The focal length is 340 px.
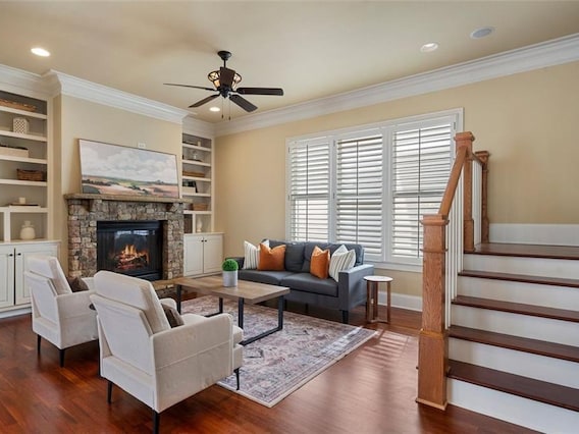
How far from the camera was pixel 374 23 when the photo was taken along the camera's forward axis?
3.31 metres

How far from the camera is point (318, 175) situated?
566 centimetres

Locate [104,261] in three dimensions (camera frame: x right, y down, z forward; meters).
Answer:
(-2.89, 0.69, 5.21)

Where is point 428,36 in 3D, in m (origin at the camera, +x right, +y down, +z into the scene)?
(1.46, -1.90, 3.54)

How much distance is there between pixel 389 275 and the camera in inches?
193

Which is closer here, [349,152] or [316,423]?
[316,423]

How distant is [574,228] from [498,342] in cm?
227

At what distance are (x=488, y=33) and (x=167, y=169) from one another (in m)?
5.04

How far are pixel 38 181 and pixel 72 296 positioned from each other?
269 centimetres

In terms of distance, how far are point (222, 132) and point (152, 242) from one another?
2704 mm

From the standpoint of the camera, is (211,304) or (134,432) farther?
(211,304)

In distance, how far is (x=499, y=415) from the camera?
2209mm

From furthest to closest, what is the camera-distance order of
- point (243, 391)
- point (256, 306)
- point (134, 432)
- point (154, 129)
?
point (154, 129)
point (256, 306)
point (243, 391)
point (134, 432)

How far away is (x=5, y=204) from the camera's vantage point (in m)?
4.67

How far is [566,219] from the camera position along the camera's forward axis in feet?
12.3

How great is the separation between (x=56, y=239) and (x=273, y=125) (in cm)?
393

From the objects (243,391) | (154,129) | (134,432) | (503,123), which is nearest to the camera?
(134,432)

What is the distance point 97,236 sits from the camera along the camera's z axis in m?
5.08

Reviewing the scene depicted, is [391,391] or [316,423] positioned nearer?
[316,423]

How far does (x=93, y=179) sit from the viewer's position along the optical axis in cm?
496

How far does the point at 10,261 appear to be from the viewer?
4260 millimetres

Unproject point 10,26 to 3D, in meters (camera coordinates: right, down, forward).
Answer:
(-2.84, -1.94, 3.38)

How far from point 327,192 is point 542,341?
361 cm
